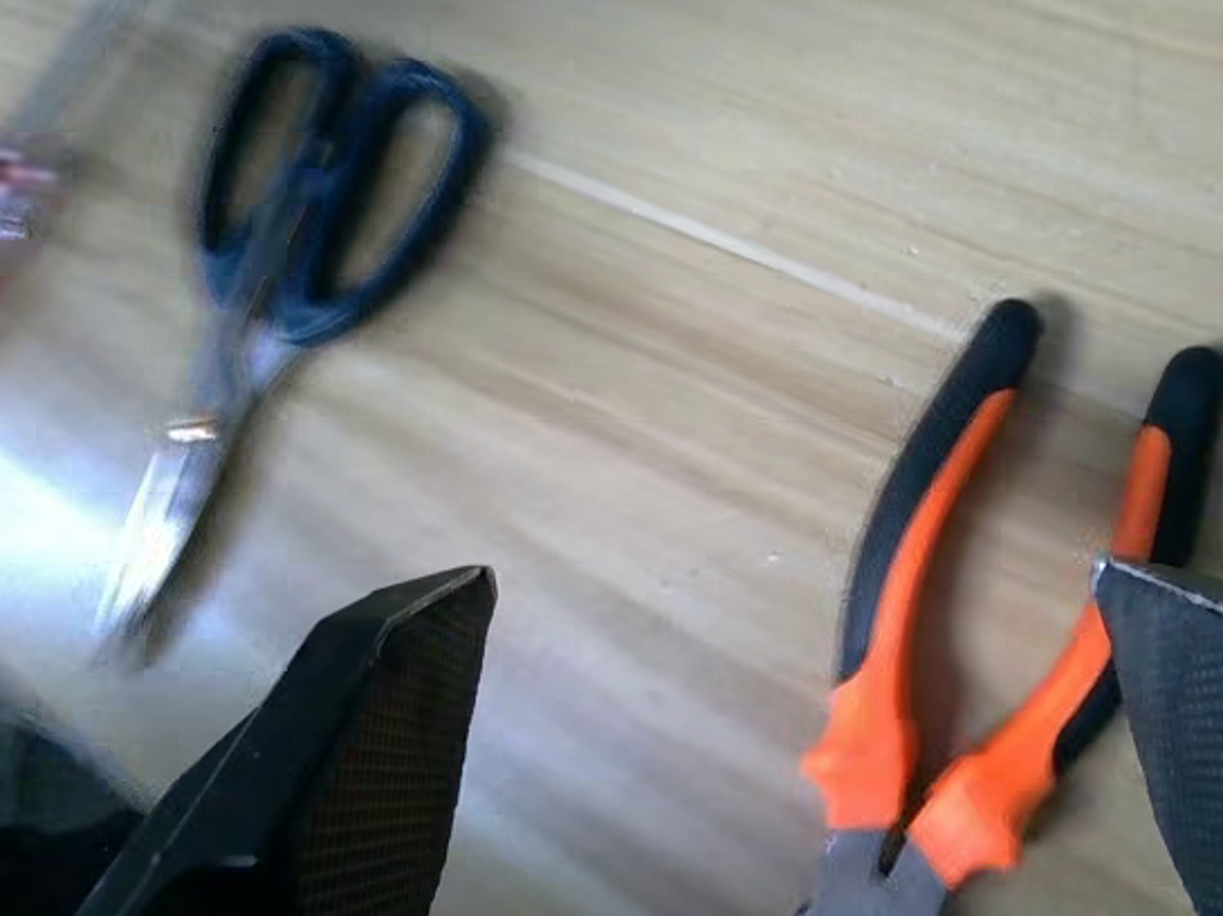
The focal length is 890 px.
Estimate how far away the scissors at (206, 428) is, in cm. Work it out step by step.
Physical span ≈ 16.8 cm
Edges: (103, 636), (391, 60)
Span in pixels = √((391 - 103)² + (636 - 60)²) = 644 px
Distance from the camera = focal length × physical span / span in pixels = 890 × 16.8 / 644 = 23.2 cm
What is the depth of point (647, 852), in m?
0.184
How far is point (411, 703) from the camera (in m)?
0.077
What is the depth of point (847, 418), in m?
0.184
